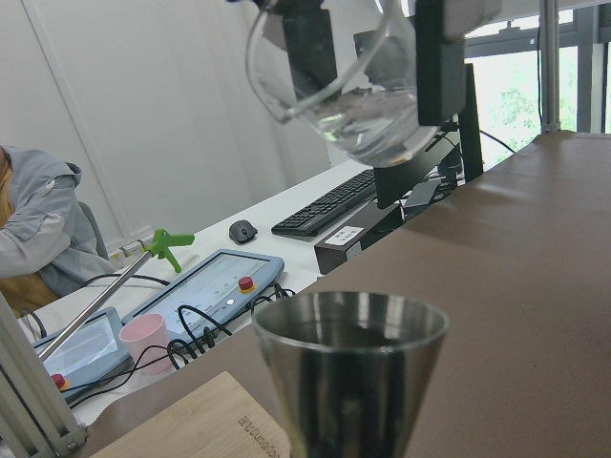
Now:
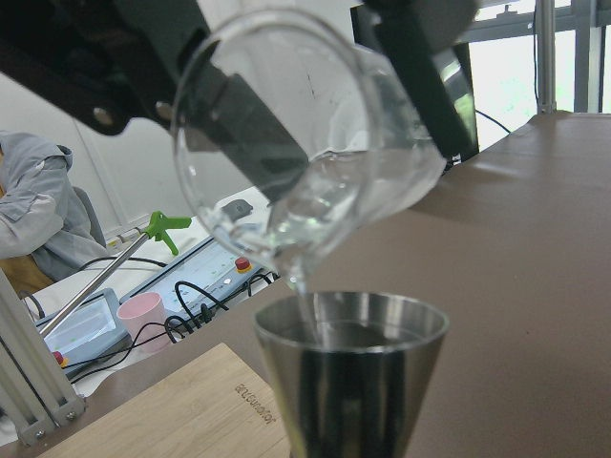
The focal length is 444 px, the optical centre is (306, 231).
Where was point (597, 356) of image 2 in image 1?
[607, 392]
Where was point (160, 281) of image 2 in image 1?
[163, 300]
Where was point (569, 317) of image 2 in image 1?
[578, 349]
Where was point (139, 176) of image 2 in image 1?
[143, 190]
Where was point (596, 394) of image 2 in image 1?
[607, 433]
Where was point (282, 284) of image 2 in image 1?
hidden
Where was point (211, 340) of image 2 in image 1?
[214, 368]
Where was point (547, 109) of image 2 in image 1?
[551, 128]
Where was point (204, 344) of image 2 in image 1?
[207, 373]
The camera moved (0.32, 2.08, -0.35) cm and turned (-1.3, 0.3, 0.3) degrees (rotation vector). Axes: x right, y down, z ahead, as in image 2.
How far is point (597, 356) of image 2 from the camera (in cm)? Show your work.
In image 1: (607, 392)
Lens distortion: small
With the camera's turn undone = (607, 392) rotated by (1.3, -0.3, -0.3) degrees = (602, 379)
Parallax in y = 379 - 356 = 23 px
Pixels from centre = 379 - 231 = 148 px
Depth = (focal length * move down - pixels from centre * move ahead) / parallax = (444 * 2.08 - 148 * (-0.35)) / 23 = (923.52 - (-51.8)) / 23 = 975.32 / 23 = 42.4 cm
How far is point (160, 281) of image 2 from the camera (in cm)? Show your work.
In image 1: (163, 300)
Lens distortion: small
With the camera's turn undone = (163, 300) rotated by (1.3, -0.3, -0.3) degrees = (161, 291)
Parallax in y = 291 - 281 = 10 px
Pixels from centre = 291 - 231 = 60 px
Depth = (focal length * move down - pixels from centre * move ahead) / parallax = (444 * 2.08 - 60 * (-0.35)) / 10 = (923.52 - (-21)) / 10 = 944.52 / 10 = 94.5 cm
